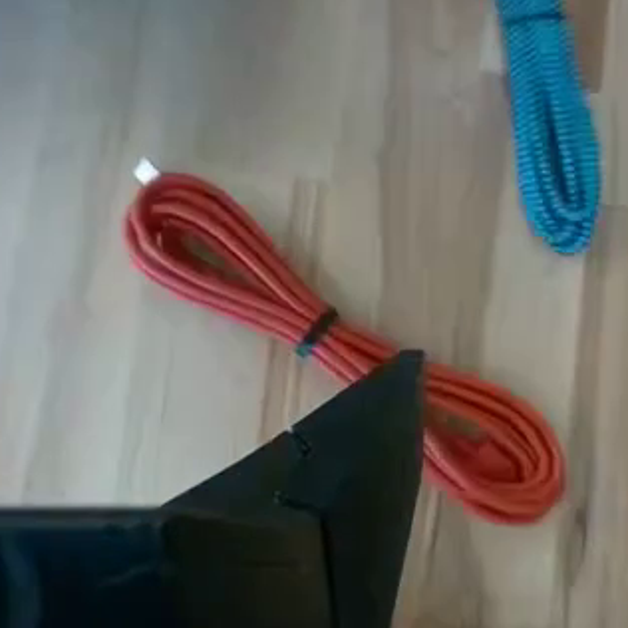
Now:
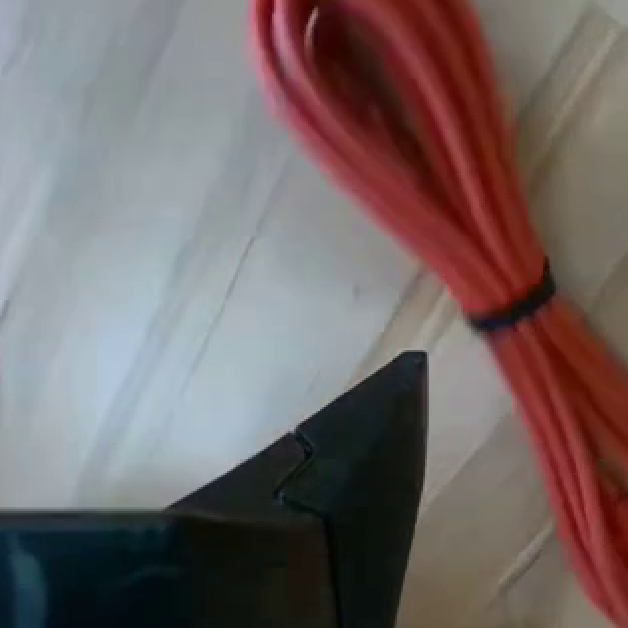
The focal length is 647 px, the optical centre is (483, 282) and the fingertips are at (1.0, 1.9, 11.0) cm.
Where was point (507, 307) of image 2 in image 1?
[311, 331]
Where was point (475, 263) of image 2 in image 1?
[289, 317]
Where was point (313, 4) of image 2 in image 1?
[157, 226]
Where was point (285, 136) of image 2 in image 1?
[160, 292]
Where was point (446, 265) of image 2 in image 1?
[276, 322]
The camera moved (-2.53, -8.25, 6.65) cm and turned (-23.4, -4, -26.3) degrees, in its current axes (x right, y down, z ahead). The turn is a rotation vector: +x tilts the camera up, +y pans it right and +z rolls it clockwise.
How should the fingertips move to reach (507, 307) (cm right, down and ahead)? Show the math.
In image 1: (311, 331)
Lens distortion: small
With the camera's turn undone = (311, 331) rotated by (23.4, 4, 26.3) degrees = (405, -9)
Shift in y = -9 - 307 = -316 px
Pixels from centre = -9 - 282 = -291 px
Depth = (focal length · move down - pixels from centre · move ahead) / shift = (647 · (-8.25) - (-291) · 6.65) / (-316) = (-5337.75 - (-1935.15)) / (-316) = -3402.6 / (-316) = 10.8 cm
Right of the camera = (x - centre x) · depth / focal length = (507 - 483) · 10.8 / 647 = 0.4 cm
Down from the camera = (y - centre y) · depth / focal length = (307 - 282) · 10.8 / 647 = 0.4 cm
From the fingertips = (right, down, depth) - fingertips = (0.4, 0.4, 10.8) - (1.0, 1.9, 11.0) = (-0.6, -1.5, -0.2) cm
Would closing now pinch that exact spot? maybe
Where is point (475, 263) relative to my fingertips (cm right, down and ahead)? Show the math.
In image 1: (289, 317)
Lens distortion: small
With the camera's turn undone = (289, 317) rotated by (23.4, 4, 26.3) degrees = (389, -35)
Shift in y = -35 - 263 = -298 px
Pixels from centre = -35 - 282 = -317 px
Depth = (focal length · move down - pixels from centre · move ahead) / shift = (647 · (-8.25) - (-317) · 6.65) / (-298) = (-5337.75 - (-2108.05)) / (-298) = -3229.7 / (-298) = 10.8 cm
Right of the camera = (x - centre x) · depth / focal length = (475 - 483) · 10.8 / 647 = -0.1 cm
Down from the camera = (y - centre y) · depth / focal length = (263 - 282) · 10.8 / 647 = -0.3 cm
From the fingertips = (right, down, depth) - fingertips = (-0.1, -0.3, 10.8) - (1.0, 1.9, 11.0) = (-1.1, -2.2, -0.2) cm
Would closing now pinch that exact spot? no
